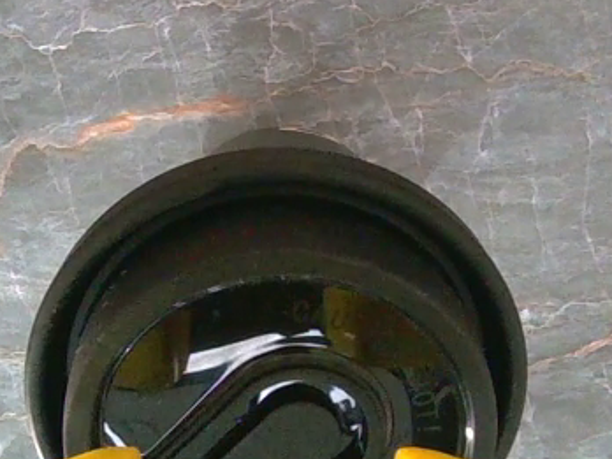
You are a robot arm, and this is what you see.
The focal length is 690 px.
Need depth of pixel x=276, y=426 from the camera. Report lengths in cm. A rough figure will do. Number only.
Answer:
11
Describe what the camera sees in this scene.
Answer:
A round, dark plastic lid with a raised rim and a glossy recessed center is seen close up from above. It is in front of a grey stone-like surface with white and rust-colored veins. Two yellow gripper tips show at the bottom edge of the photo.
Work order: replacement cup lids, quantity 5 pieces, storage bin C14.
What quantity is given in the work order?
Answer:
The work order gives a quantity of 5 pieces.
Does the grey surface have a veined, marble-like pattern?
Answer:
Yes, it has white and rust-colored veins running across it.
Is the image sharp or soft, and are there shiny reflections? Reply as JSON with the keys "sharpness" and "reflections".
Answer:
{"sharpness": "soft", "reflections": true}
Need depth of the black lid located at x=280, y=336 from the camera. Report lengths in cm. A rough figure will do. Number only.
Answer:
11
depth of pixel x=94, y=282
Report lengths in cm. A rough figure will do. Number only.
Answer:
12
